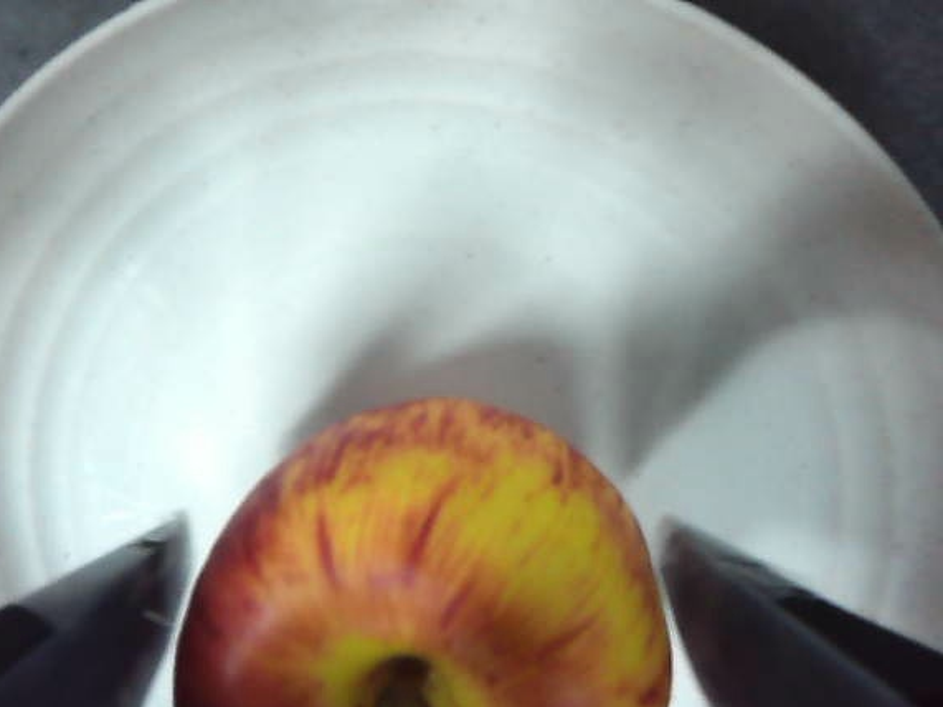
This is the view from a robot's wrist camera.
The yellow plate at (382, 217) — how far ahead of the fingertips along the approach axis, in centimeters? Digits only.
2.4
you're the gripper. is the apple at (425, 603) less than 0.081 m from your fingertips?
yep
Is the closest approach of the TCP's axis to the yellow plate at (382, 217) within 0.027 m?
nope
